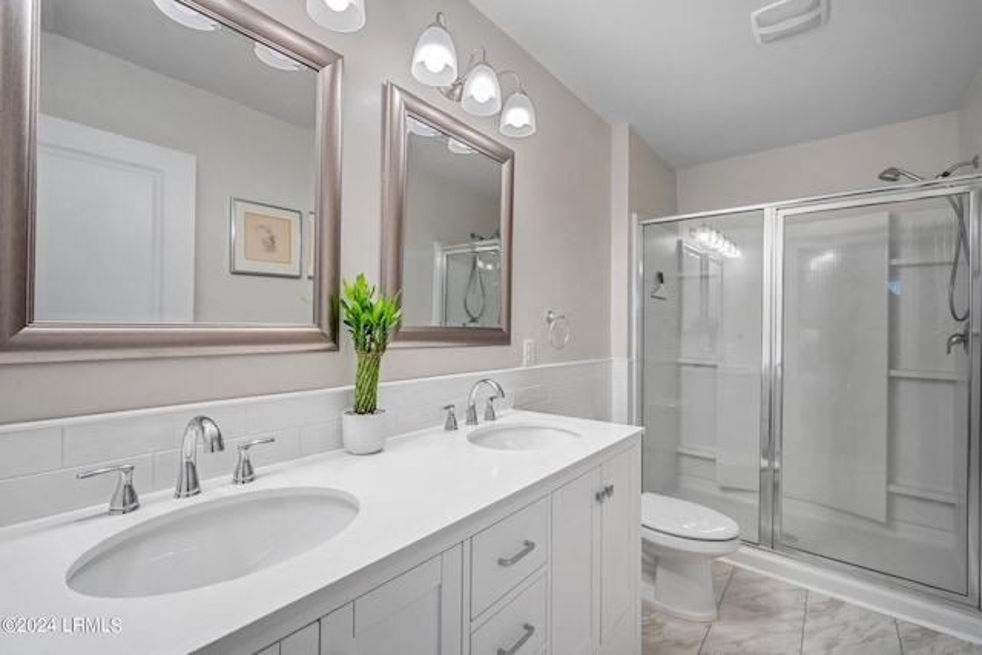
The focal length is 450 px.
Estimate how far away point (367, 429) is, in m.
1.159
